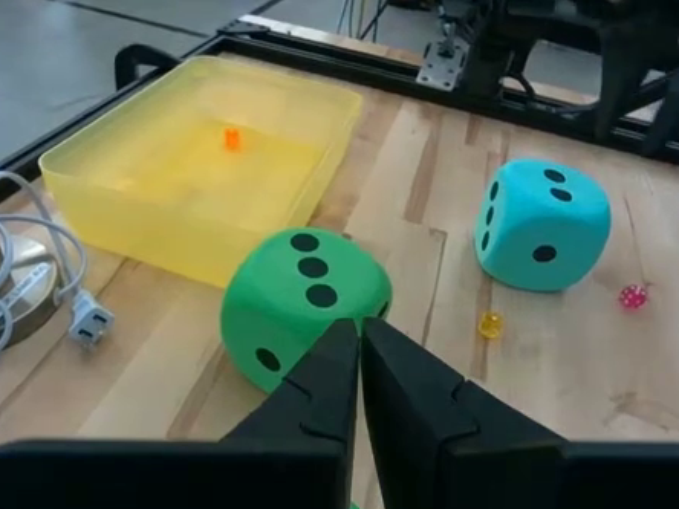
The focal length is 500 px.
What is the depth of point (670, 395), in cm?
33.7
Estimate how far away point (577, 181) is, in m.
0.385
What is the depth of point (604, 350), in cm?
36.1
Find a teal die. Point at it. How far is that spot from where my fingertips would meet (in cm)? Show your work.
Where the fingertips would meet: pixel (360, 336), depth ~ 11.0 cm
Teal die: pixel (543, 222), depth ~ 35.6 cm
Ahead = object depth - fingertip depth = 35.6 - 11.0 = 24.6 cm
Right of the fingertips ~ 15.5 cm
Down from the fingertips ~ -3.9 cm
Distance = sqrt(ahead**2 + right**2 + down**2) = sqrt(24.6**2 + 15.5**2 + (-3.9)**2) = 29.3 cm
